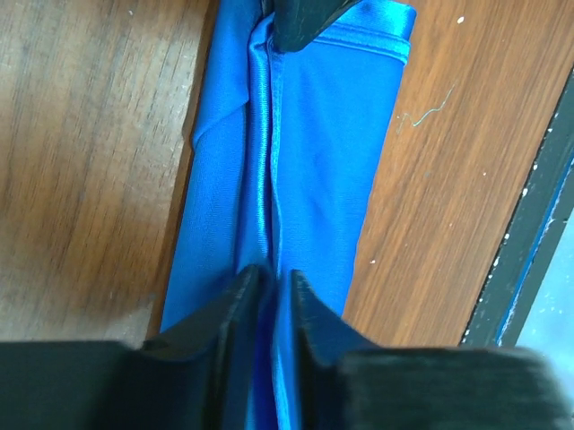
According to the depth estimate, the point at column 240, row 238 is 144 millimetres from the camera.
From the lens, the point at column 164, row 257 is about 140 millimetres away.
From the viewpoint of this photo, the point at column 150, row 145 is 126 millimetres away.
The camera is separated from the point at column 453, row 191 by 244 millimetres.
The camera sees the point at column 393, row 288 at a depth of 234 millimetres.
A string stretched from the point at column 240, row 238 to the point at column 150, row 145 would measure 49 millimetres.
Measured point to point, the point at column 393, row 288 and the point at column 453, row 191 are 81 millimetres apart.
